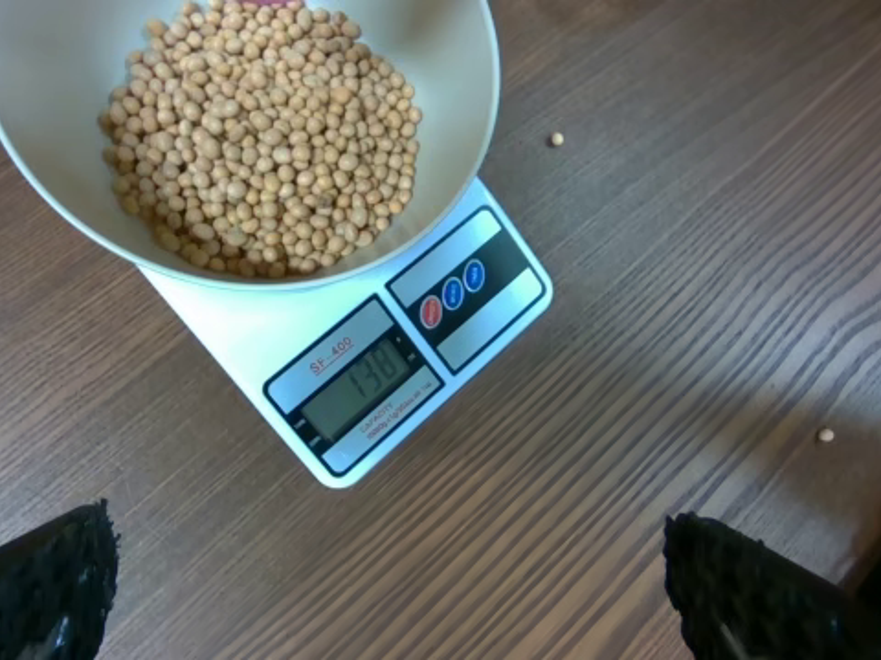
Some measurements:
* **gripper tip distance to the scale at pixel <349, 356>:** 180mm
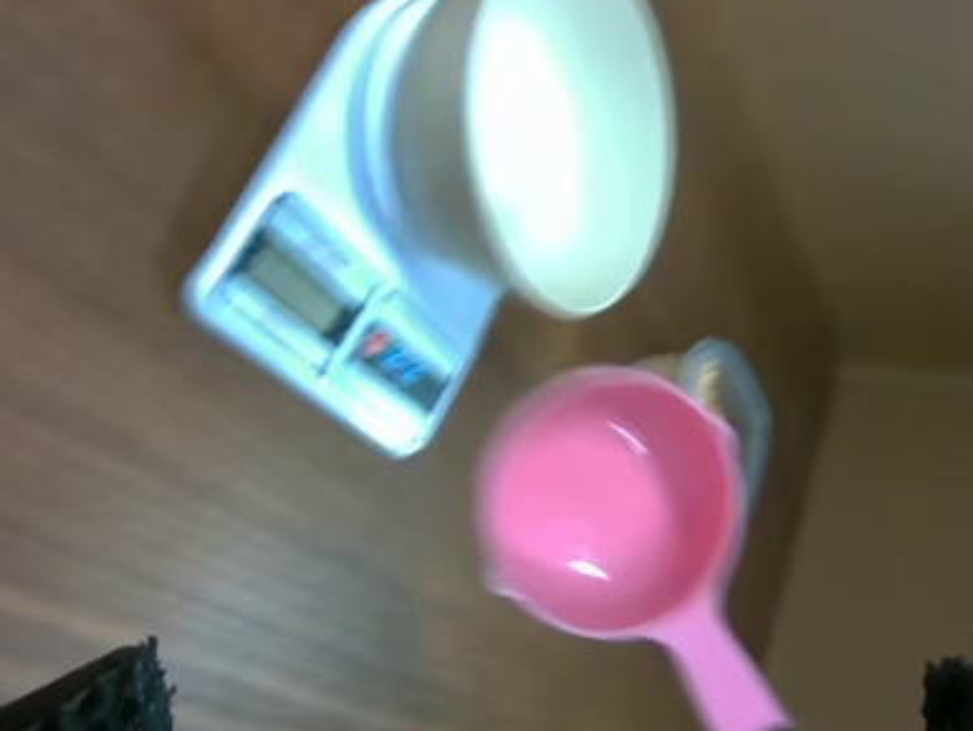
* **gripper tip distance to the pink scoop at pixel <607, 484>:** 164mm
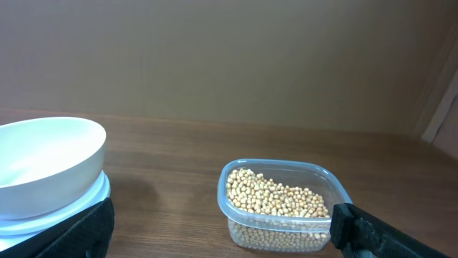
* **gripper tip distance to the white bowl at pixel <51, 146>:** 374mm
